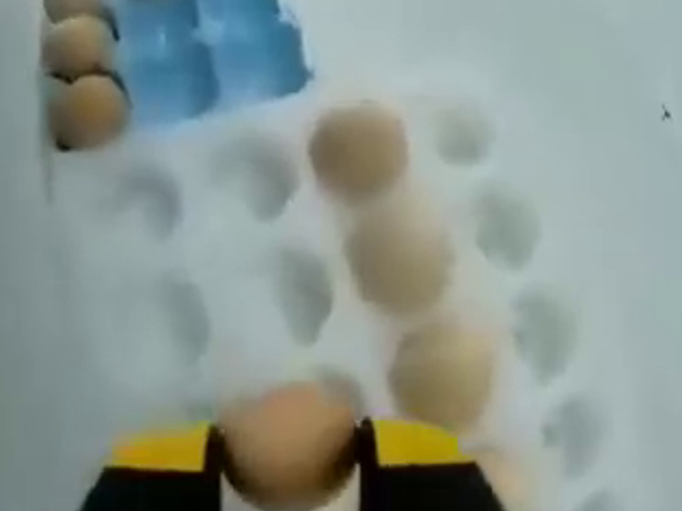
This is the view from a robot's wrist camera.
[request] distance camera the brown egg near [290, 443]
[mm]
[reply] Maybe 102 millimeters.
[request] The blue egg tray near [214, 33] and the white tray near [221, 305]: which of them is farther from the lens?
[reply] The blue egg tray lies farther out.
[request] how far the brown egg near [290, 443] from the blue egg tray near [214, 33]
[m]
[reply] About 0.200 meters.
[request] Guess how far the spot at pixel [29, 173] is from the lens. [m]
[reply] About 0.203 meters.
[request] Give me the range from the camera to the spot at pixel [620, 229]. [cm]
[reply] I'd say 23.9 centimeters.
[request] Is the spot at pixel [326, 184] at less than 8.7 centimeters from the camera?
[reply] No
